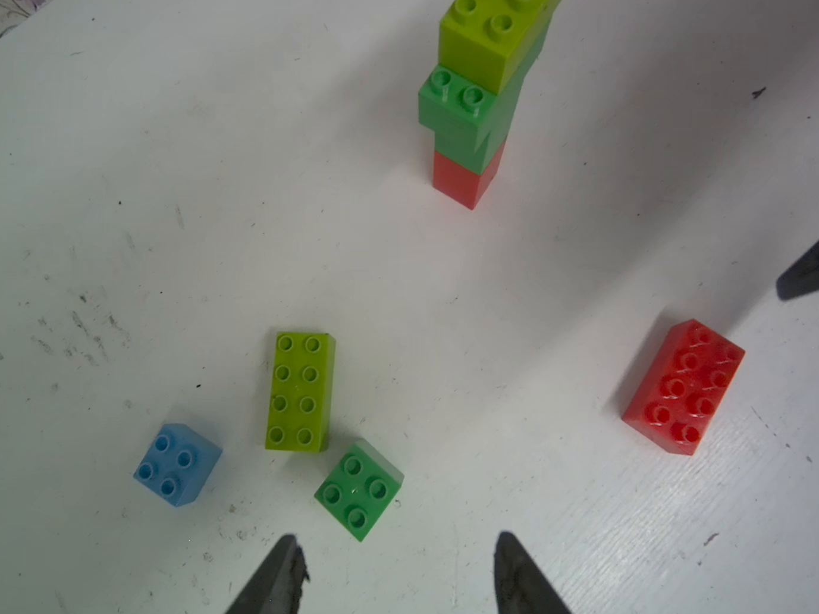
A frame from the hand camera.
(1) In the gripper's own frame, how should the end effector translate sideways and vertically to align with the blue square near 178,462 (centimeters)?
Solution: left 12.3 centimeters, down 7.5 centimeters
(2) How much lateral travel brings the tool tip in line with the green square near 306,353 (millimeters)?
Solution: left 55 millimeters
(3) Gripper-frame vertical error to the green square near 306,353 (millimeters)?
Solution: down 30 millimeters
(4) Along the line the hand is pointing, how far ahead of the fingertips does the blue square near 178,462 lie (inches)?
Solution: approximately 4.1 inches
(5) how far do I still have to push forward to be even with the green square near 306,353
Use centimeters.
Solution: approximately 13.9 centimeters
